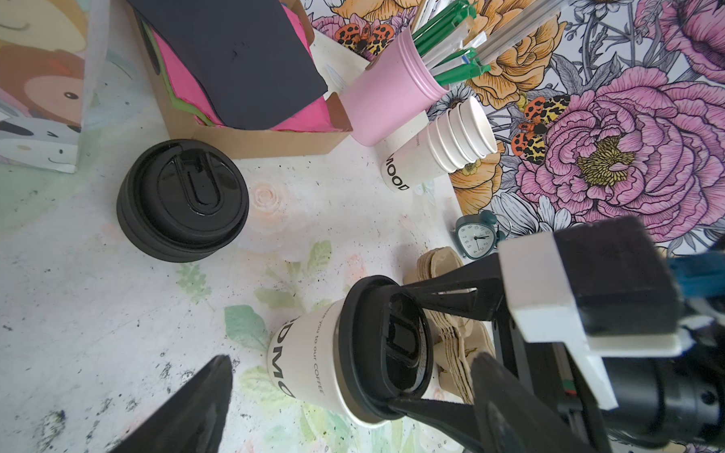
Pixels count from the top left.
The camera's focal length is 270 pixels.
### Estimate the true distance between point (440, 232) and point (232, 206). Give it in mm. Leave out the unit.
456

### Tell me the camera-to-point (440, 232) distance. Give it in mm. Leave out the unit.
580

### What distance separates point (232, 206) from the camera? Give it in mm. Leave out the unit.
212

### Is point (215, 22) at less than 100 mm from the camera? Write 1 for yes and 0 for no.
0

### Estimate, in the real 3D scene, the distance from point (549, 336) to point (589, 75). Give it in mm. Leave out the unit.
771

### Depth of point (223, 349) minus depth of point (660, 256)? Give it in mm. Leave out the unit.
131

